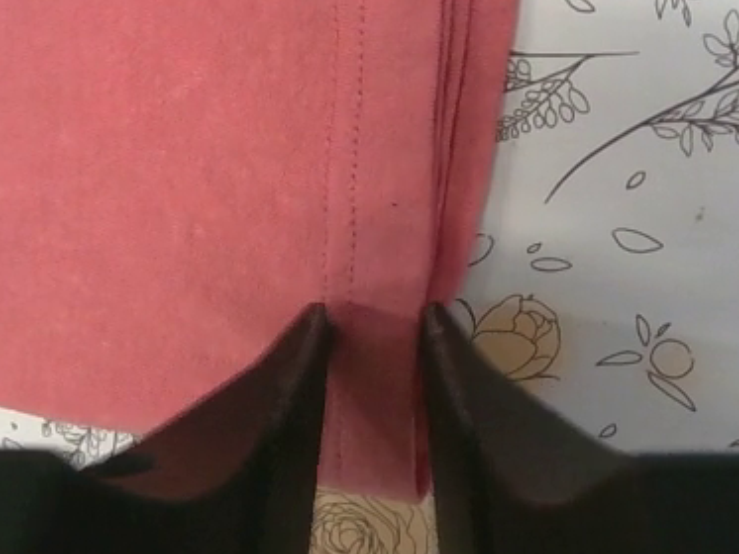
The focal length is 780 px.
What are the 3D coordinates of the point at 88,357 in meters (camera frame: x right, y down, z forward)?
(-0.063, 0.018, 0.176)

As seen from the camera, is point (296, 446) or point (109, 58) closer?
point (296, 446)

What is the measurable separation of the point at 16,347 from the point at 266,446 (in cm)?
12.0

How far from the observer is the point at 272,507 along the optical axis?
76 mm

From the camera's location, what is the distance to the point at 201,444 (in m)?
0.08

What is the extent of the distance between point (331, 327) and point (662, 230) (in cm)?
6.4

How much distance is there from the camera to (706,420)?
14.7cm

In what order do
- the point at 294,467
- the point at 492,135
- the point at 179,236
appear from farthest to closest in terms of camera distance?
the point at 179,236 > the point at 492,135 > the point at 294,467

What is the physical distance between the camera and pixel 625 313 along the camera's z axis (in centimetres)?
14.7

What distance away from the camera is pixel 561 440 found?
0.08m

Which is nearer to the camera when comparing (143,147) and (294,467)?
(294,467)

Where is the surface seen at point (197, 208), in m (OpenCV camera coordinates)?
(-0.036, -0.014, 0.163)

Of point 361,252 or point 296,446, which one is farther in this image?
point 361,252

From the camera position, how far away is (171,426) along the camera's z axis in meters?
0.09

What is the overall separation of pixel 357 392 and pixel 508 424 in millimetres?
72

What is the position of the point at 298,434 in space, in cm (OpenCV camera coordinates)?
(-0.9, 1.9, 9.6)

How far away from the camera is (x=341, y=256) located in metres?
0.15

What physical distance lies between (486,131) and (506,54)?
0.01 meters

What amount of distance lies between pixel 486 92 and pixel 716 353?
0.07 meters

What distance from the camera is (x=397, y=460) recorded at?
160mm

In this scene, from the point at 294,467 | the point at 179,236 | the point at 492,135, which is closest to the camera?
the point at 294,467

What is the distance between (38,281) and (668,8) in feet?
0.47

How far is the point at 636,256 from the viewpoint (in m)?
0.14
